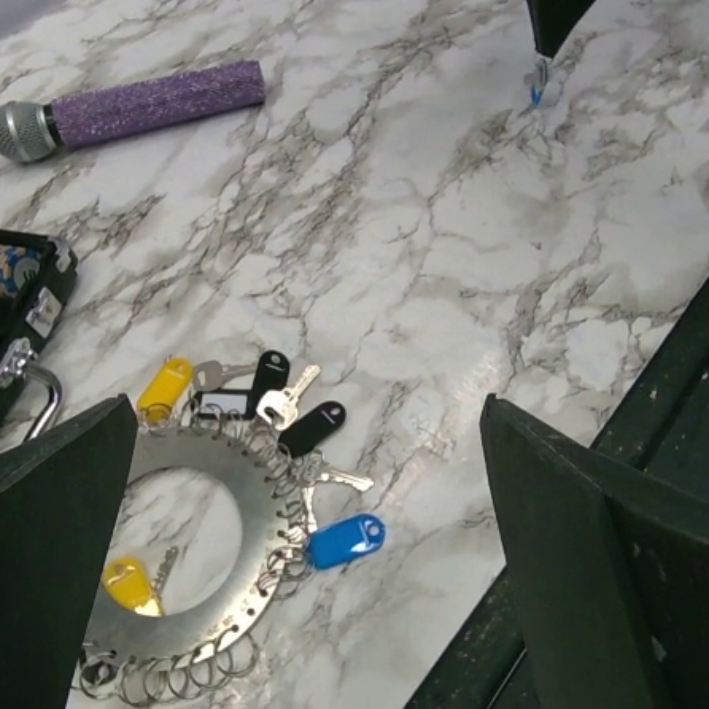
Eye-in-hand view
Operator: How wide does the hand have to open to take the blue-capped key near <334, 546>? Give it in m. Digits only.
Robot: 0.022
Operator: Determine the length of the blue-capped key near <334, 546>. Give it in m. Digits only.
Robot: 0.045
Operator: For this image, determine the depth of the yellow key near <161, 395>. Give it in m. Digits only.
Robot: 0.411
